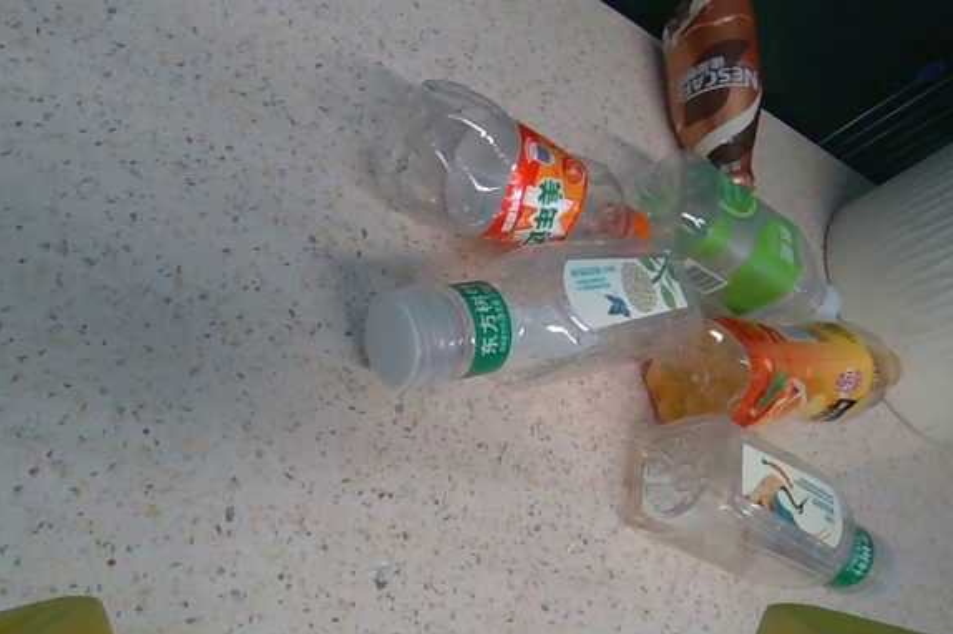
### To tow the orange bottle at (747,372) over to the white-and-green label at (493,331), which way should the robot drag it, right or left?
Left

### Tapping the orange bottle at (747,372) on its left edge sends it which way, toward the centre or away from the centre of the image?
Away from the centre

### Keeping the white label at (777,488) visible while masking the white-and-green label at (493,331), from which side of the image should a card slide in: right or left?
Left

